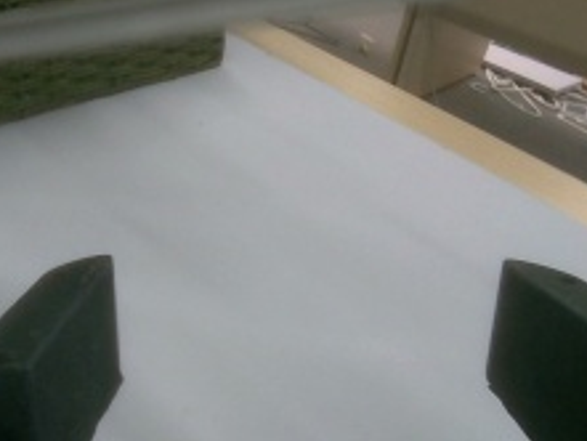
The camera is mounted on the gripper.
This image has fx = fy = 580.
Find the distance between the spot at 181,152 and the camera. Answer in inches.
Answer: 16.0 inches.
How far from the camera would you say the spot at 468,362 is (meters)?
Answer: 0.300 meters.
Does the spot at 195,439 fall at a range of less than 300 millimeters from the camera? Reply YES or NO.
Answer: YES.
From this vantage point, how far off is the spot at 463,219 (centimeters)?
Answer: 39.9 centimeters.
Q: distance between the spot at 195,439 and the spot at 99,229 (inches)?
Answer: 5.8 inches.
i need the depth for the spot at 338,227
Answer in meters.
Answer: 0.370 meters.
